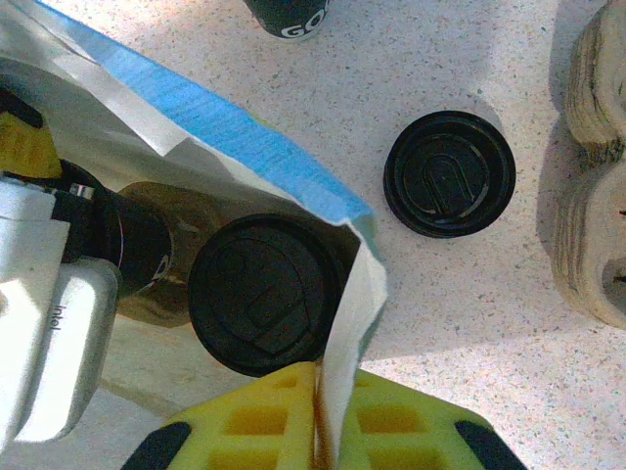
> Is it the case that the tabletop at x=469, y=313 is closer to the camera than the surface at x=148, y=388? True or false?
False.
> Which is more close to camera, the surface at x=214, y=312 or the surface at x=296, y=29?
The surface at x=214, y=312.
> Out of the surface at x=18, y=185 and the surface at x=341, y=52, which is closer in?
The surface at x=18, y=185.
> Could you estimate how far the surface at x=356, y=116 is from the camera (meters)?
0.321 metres.
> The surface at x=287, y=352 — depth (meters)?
0.195 metres.
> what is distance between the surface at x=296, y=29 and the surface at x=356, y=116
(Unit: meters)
0.083 metres.
